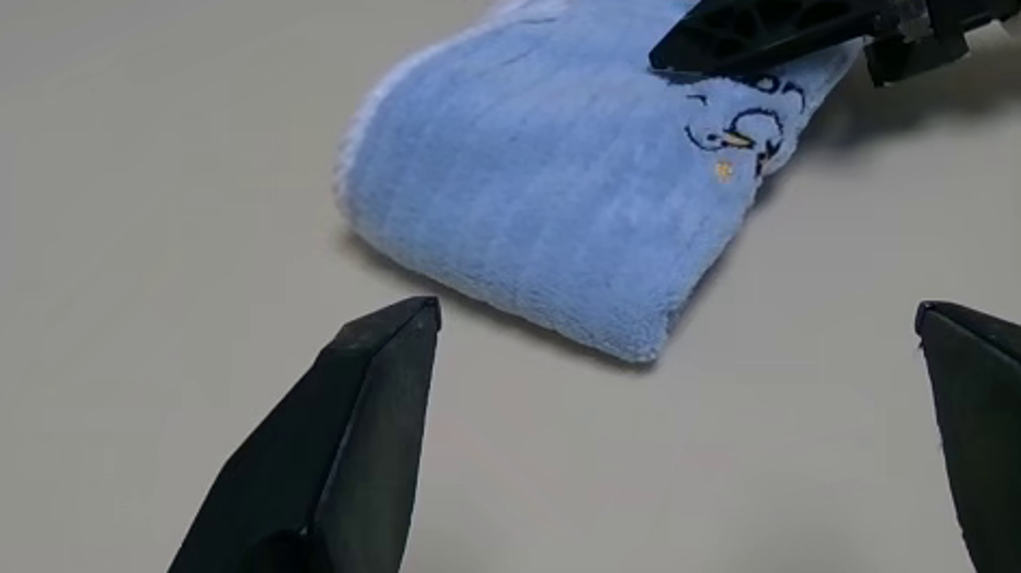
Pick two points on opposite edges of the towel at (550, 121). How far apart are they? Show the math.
True size ≈ 12.0 cm
Edge pixels: (407, 58), (748, 209)
Size in the image = √((748 − 407)² + (209 − 58)²) = 373 px
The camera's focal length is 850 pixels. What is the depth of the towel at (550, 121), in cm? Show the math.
Depth = focal length × true size ÷ size in the image = 850 × 12.0 ÷ 373 = 27.3 cm
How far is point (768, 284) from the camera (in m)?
0.264
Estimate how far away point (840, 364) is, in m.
0.238
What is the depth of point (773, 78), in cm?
28.3
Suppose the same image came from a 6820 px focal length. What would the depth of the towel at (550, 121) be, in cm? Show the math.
Depth = focal length × true size ÷ size in the image = 6820 × 12.0 ÷ 373 = 219.4 cm
